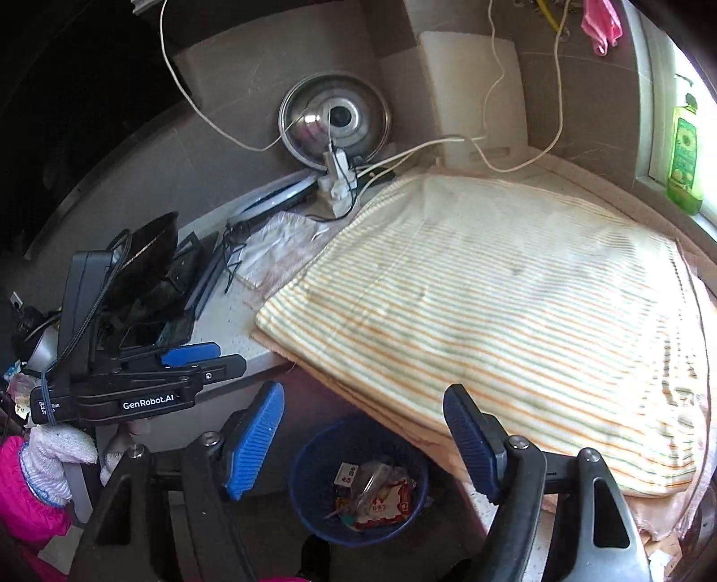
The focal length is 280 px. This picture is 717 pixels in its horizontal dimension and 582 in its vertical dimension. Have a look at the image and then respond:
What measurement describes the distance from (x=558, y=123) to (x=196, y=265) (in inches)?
33.35

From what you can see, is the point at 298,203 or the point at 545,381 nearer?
the point at 545,381

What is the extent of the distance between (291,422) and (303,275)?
27.5cm

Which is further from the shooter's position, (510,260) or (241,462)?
(510,260)

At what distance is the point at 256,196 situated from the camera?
665mm

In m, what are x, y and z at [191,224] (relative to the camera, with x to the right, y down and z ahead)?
(-0.477, -0.243, 0.646)

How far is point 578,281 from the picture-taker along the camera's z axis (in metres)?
0.237

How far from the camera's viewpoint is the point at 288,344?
0.980ft

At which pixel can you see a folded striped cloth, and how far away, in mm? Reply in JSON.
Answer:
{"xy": [493, 313], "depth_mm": 240}

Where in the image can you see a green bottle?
[683, 161]

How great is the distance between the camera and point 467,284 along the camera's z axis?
281 mm

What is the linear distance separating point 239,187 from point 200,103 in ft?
0.910

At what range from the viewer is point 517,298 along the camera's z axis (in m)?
0.245

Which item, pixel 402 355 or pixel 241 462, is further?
pixel 402 355

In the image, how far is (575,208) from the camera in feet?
1.127

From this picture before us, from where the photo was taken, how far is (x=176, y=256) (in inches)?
22.36

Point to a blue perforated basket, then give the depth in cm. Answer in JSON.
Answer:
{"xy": [309, 501], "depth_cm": 40.8}

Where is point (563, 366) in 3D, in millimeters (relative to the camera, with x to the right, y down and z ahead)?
(165, 46, 178)

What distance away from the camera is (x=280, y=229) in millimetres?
500

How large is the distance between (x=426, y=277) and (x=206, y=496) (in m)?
0.291
